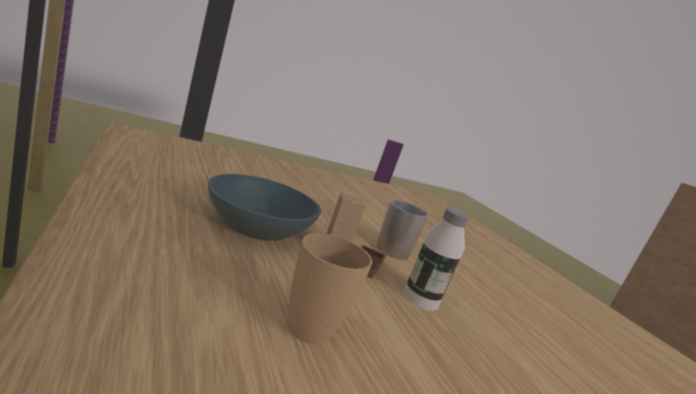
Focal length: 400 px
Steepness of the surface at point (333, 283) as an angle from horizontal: 87°
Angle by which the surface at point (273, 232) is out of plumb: 38°
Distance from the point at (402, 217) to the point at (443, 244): 0.135 m
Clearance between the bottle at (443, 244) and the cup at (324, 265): 0.135 m
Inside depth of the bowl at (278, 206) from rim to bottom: 0.042 m
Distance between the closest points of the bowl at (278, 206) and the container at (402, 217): 0.111 m
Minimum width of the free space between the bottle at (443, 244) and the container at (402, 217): 0.083 m
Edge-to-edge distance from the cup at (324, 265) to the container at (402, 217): 0.230 m
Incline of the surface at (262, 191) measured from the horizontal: 58°
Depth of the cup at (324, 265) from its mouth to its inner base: 0.085 m
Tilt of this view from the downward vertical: 75°
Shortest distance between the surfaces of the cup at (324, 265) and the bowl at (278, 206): 0.118 m
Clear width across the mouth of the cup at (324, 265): 0.062 m
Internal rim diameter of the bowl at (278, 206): 0.152 m
